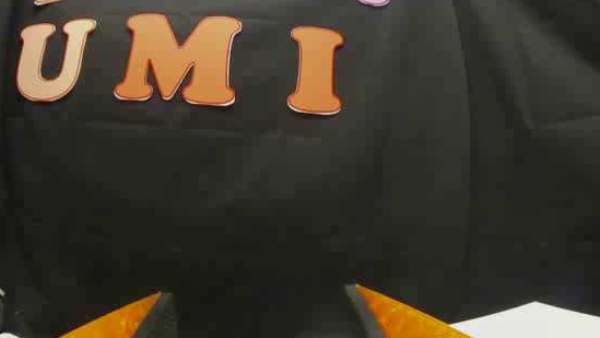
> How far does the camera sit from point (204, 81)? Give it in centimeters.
Around 101.3 centimeters
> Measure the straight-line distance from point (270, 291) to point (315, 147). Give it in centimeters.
Around 54.0 centimeters
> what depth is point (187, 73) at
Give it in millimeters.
Around 1009 millimeters
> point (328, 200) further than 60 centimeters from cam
Yep
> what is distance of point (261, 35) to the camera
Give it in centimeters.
Around 103.8 centimeters
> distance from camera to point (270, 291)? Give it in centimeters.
Around 106.0 centimeters
